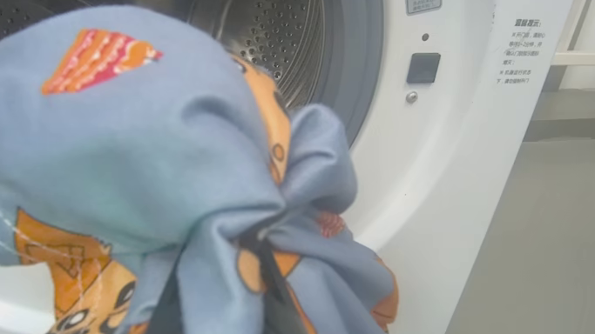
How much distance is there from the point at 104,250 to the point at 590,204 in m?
1.201

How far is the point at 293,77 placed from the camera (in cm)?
33.6

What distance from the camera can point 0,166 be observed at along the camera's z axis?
0.069 metres

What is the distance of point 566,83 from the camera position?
58.63 inches

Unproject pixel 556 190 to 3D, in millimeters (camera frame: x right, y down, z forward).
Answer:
(610, 54, 1096)

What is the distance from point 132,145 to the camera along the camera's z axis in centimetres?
6.3

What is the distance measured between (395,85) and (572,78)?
1.434 m

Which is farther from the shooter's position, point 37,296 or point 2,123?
point 37,296

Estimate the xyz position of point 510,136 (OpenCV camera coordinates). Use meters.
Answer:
(0.166, -0.024, 0.358)

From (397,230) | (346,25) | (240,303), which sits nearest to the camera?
(240,303)

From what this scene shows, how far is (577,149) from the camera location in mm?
1309

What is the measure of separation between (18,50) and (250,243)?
0.059m

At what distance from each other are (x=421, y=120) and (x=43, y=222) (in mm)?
310

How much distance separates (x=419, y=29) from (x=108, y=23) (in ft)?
0.882

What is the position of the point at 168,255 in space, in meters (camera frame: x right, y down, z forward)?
(-0.024, 0.016, 0.076)

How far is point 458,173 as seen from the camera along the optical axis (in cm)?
36.2

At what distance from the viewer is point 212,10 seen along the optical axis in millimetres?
306

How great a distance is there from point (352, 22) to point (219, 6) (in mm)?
96

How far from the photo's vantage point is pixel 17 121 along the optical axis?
0.068 meters

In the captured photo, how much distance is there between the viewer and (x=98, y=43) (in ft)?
0.243

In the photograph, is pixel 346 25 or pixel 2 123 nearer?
pixel 2 123

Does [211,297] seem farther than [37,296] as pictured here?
No

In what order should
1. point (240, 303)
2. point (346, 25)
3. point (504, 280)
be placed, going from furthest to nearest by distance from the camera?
point (504, 280) → point (346, 25) → point (240, 303)
